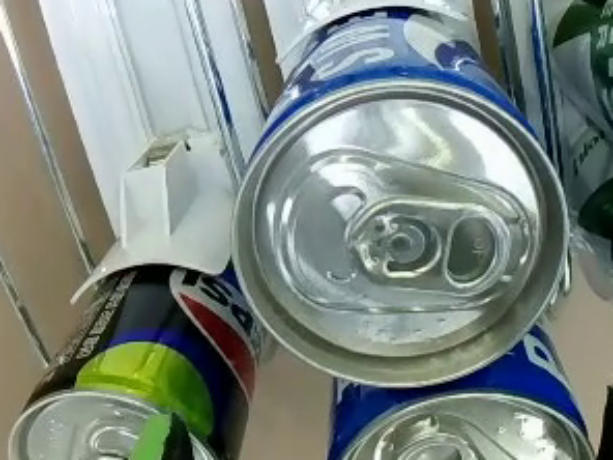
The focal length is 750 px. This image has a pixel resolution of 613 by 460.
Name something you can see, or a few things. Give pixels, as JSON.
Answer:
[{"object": "Pepsi can", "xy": [125, 413]}]

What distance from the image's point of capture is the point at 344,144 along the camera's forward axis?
0.107 metres

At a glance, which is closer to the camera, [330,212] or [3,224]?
[330,212]

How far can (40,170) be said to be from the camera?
0.873ft

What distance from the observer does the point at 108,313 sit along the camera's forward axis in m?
0.182

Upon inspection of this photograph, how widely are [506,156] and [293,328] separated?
0.042 m

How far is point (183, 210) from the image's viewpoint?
21.7cm

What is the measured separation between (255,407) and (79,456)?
0.151 m

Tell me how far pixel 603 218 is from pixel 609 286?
0.79 inches

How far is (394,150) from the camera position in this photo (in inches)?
4.20

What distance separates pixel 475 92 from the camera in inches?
4.14

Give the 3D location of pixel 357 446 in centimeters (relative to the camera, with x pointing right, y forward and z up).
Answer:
(0.9, 12.8, -3.8)

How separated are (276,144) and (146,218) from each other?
0.368 ft

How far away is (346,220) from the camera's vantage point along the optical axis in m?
0.110

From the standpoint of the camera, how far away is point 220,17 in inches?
9.18

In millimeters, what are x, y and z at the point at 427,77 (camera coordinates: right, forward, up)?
(17, 106, 22)

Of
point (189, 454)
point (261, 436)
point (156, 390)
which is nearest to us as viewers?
point (189, 454)

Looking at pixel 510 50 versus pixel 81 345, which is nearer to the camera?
pixel 81 345
